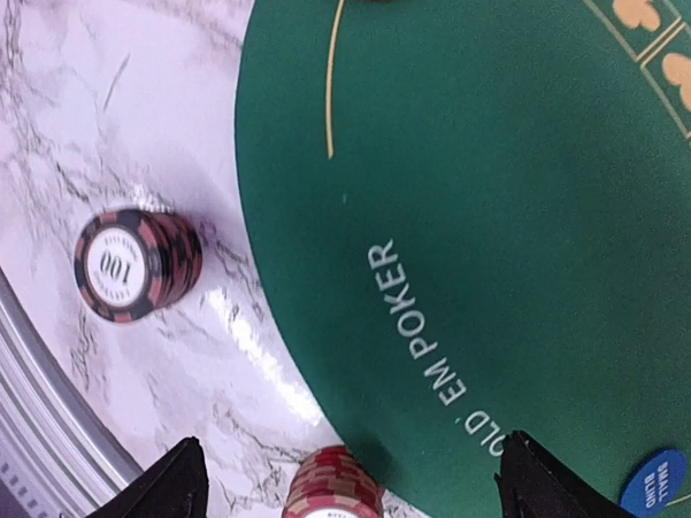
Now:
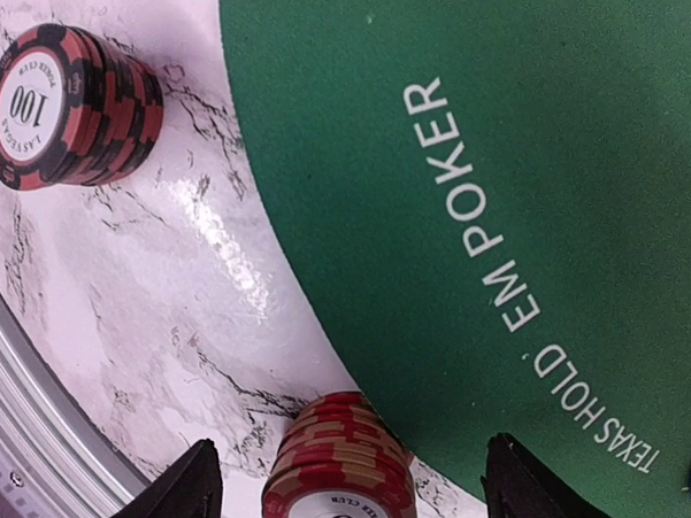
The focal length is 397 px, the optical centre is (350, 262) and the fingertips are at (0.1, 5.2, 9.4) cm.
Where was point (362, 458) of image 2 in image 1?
[346, 487]
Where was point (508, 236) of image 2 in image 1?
[441, 343]
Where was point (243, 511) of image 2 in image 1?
out of view
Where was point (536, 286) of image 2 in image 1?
[463, 373]
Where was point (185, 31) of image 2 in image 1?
[214, 197]
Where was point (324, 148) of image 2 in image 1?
[316, 291]
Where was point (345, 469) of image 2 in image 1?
[335, 495]
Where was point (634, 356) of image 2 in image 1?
[546, 415]
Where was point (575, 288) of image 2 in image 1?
[492, 372]
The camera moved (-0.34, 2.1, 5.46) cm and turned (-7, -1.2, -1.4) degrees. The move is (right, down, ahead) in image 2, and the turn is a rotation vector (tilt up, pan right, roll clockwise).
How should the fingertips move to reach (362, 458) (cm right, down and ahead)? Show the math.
Match in image 1: (346, 487)
Lens distortion: too large to triangulate
Depth by eye ≈ 8.6 cm
Right of the camera ≈ 0.3 cm
Down from the camera ≈ 4.6 cm
Offset = (right, down, depth) − fingertips = (0.3, 4.6, 8.6) − (0.1, 5.2, 9.4) = (0.2, -0.6, -0.8) cm
Between the fingers? yes
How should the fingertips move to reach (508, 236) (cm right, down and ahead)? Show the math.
Match in image 1: (441, 343)
Lens distortion: too large to triangulate
Depth by eye ≈ 9.9 cm
Right of the camera ≈ 4.2 cm
Down from the camera ≈ -0.7 cm
Offset = (right, down, depth) − fingertips = (4.2, -0.7, 9.9) − (0.1, 5.2, 9.4) = (4.1, -5.9, 0.5) cm
Between the fingers? no
